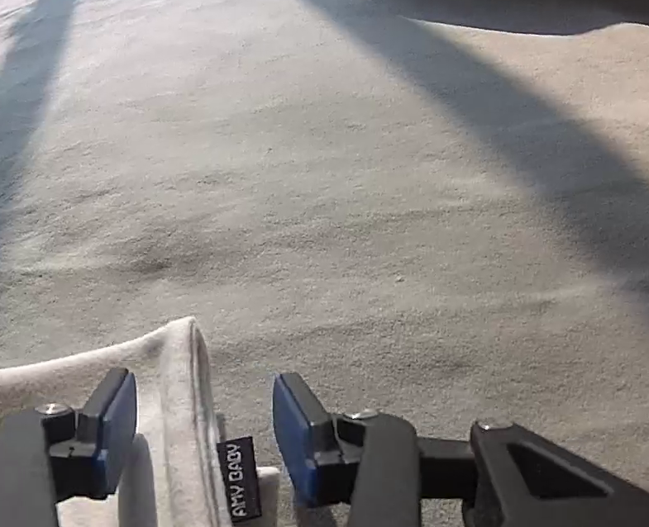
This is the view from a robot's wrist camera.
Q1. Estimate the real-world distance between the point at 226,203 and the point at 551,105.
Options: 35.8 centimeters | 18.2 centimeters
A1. 18.2 centimeters

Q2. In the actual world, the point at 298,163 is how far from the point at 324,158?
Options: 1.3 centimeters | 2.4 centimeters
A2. 1.3 centimeters

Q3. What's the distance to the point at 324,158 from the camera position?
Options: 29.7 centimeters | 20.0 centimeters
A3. 29.7 centimeters

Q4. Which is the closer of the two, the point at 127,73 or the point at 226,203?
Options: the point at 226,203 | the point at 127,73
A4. the point at 226,203

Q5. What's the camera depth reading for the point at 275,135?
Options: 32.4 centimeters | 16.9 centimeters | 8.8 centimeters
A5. 32.4 centimeters

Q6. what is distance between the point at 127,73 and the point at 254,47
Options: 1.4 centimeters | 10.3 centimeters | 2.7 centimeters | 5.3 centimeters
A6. 10.3 centimeters

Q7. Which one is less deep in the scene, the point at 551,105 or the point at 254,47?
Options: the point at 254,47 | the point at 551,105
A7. the point at 551,105

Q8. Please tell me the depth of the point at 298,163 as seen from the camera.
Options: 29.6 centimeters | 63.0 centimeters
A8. 29.6 centimeters

